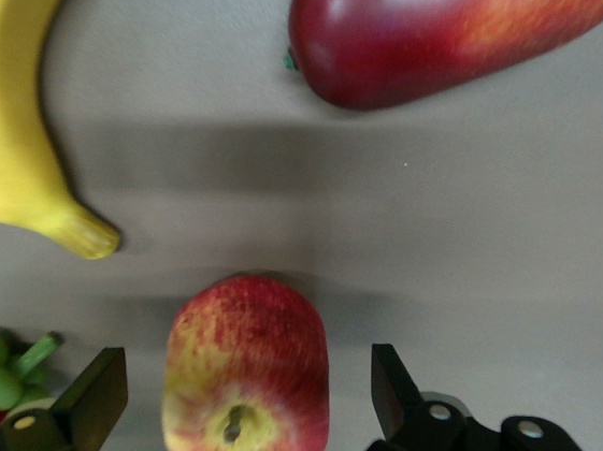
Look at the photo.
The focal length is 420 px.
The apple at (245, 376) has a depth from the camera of 14.1 centimeters.
